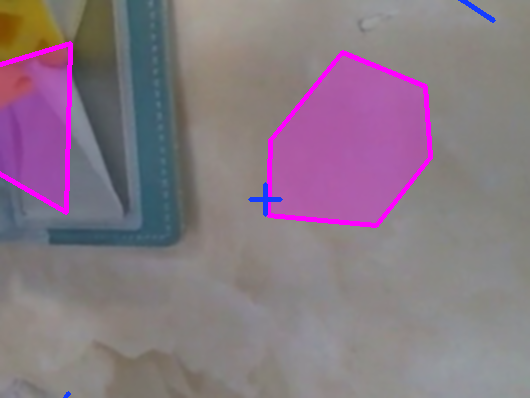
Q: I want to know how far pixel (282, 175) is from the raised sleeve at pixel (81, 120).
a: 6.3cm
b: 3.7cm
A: a: 6.3cm
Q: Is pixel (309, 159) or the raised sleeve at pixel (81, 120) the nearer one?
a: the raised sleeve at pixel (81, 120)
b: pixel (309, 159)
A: b: pixel (309, 159)
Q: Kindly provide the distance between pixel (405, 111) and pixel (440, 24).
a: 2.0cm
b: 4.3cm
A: a: 2.0cm
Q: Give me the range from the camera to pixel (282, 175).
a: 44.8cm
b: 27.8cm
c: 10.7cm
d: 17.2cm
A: d: 17.2cm
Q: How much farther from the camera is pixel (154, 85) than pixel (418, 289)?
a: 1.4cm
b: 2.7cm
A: b: 2.7cm
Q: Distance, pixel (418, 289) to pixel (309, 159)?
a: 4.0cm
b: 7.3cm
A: a: 4.0cm
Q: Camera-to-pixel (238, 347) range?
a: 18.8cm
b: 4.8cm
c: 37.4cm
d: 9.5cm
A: a: 18.8cm
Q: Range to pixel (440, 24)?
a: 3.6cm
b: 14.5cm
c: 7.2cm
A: b: 14.5cm
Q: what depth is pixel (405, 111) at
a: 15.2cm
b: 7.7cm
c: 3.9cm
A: a: 15.2cm
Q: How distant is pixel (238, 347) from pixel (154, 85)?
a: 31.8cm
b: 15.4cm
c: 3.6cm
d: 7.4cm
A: d: 7.4cm
